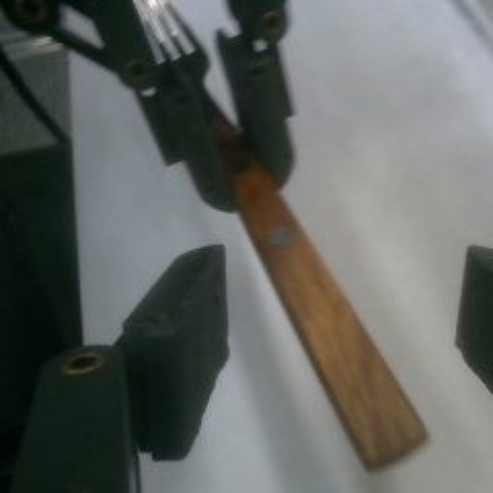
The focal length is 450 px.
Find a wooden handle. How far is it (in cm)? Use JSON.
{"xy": [381, 420], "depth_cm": 9.6}
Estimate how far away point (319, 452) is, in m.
0.147
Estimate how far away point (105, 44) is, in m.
0.100
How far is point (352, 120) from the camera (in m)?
0.209
